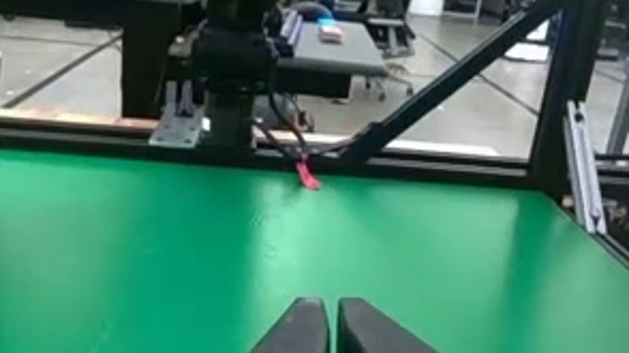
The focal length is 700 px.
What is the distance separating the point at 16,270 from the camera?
0.480 metres

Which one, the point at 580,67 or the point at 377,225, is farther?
the point at 580,67

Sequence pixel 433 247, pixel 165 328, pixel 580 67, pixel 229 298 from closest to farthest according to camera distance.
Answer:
pixel 165 328 < pixel 229 298 < pixel 433 247 < pixel 580 67

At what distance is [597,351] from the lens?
18.59 inches

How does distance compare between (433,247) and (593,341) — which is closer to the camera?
(593,341)

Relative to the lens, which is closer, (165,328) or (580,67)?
(165,328)

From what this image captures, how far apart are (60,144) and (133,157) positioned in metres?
0.081

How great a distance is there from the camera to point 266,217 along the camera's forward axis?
2.065 feet

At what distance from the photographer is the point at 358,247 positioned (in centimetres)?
59.0

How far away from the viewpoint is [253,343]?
1.412ft

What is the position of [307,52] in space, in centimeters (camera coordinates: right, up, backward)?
(-1.5, 20.8, -118.1)

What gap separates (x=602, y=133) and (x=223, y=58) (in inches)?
144.42

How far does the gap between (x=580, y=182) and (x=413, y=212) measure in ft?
0.605

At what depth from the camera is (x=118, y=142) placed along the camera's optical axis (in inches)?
29.37

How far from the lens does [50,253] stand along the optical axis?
20.18 inches

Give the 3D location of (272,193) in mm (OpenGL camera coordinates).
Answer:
(-43, -18, -694)

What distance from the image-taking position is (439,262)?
0.581m

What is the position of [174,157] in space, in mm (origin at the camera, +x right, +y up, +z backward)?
(-154, 21, -751)

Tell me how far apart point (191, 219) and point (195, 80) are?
0.187 meters

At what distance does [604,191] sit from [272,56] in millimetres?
405

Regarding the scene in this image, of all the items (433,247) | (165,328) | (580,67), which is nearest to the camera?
(165,328)

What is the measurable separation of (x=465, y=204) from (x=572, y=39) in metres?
0.211

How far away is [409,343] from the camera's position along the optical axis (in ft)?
0.283
